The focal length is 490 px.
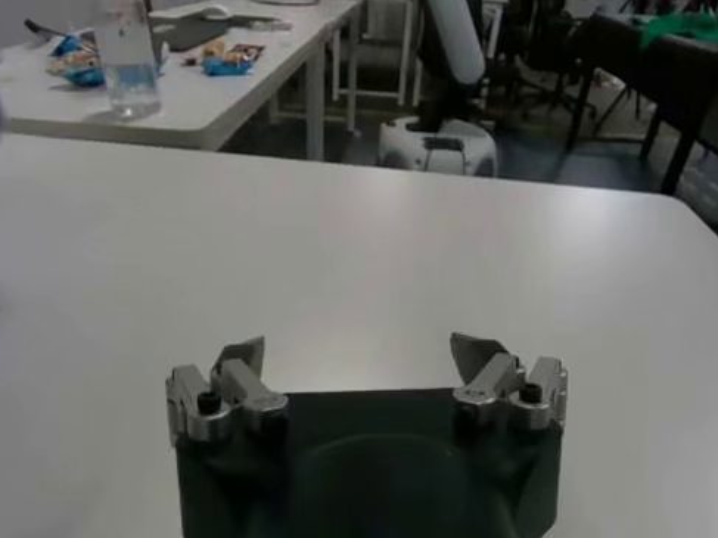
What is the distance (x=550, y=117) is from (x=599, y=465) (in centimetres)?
368.4

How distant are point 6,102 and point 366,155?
6.966 feet

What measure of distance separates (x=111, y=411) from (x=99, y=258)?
0.17 metres

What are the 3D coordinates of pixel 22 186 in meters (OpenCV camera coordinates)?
(-0.340, -0.083, 0.500)

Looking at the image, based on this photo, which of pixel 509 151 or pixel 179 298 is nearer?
pixel 179 298

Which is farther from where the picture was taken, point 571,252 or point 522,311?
point 571,252

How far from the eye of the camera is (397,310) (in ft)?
1.18

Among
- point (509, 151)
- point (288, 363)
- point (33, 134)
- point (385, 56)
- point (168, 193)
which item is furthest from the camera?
point (385, 56)

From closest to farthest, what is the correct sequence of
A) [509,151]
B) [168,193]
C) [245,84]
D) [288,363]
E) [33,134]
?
[288,363]
[168,193]
[33,134]
[245,84]
[509,151]

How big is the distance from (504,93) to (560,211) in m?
3.48

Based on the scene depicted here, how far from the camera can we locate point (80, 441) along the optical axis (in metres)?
0.26

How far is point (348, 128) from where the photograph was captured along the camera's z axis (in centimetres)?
309.7

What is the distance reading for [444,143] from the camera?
2184 millimetres

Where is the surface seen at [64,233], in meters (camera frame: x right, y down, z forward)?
(-0.256, -0.031, 0.429)

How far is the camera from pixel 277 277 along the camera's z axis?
0.39 m

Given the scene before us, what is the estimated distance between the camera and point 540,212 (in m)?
0.50

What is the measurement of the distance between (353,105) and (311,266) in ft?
9.34

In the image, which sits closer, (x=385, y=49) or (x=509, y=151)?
(x=509, y=151)

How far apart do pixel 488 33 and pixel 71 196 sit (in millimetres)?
3523

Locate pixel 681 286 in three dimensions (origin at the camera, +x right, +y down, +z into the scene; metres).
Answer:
(0.270, 0.015, 0.400)

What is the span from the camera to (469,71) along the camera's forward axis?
6.764 feet

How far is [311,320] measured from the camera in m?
0.35

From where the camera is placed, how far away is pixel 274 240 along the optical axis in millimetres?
433
